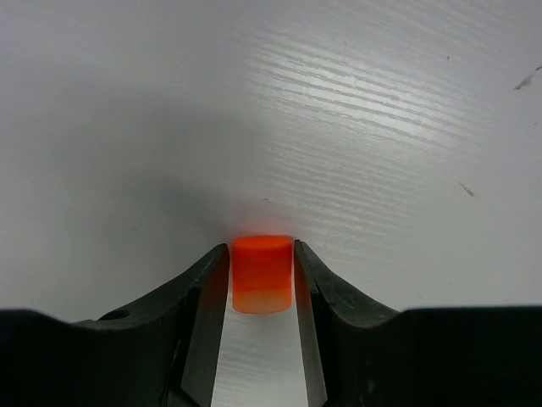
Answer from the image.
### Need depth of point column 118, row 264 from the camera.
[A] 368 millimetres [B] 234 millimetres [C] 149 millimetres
C

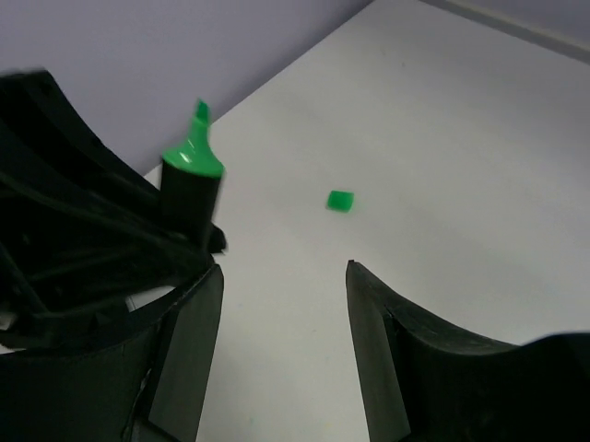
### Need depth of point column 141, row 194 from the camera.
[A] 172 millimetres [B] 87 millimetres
A

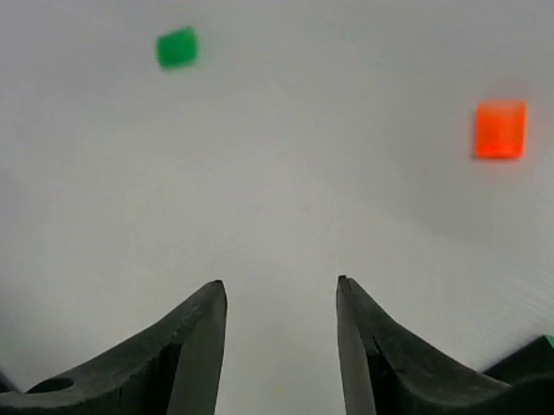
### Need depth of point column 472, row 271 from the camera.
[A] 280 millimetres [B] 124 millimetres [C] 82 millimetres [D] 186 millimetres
A

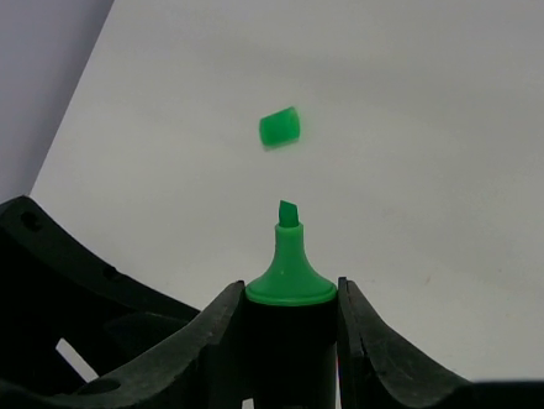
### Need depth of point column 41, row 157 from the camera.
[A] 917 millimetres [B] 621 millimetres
B

